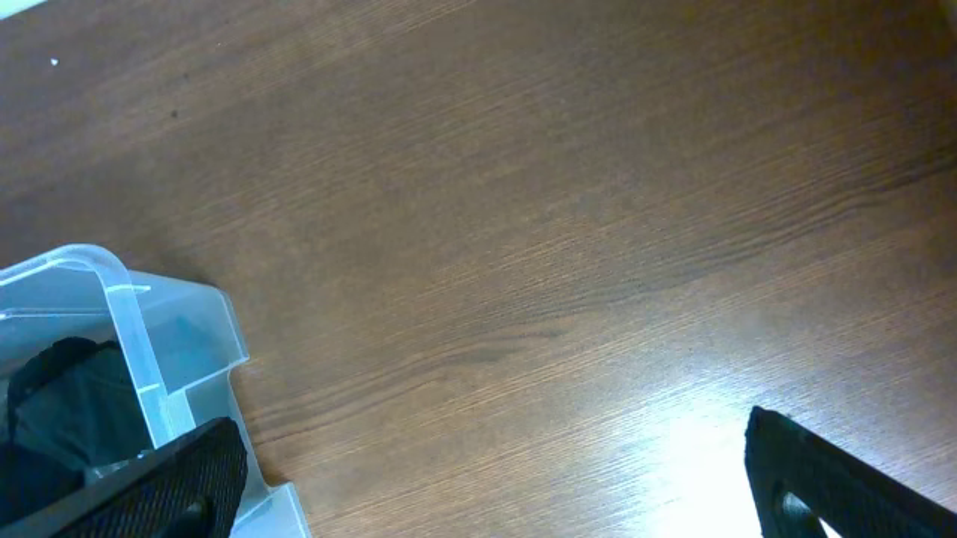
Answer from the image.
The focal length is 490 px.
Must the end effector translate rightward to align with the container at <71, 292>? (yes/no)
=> No.
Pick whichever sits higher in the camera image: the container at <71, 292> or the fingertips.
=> The container at <71, 292>.
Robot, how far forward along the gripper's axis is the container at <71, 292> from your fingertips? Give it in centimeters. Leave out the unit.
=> 18.6
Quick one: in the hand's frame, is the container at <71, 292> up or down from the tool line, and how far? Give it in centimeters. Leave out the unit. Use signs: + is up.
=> -6.4
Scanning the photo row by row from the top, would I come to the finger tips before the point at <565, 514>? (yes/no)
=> Yes.
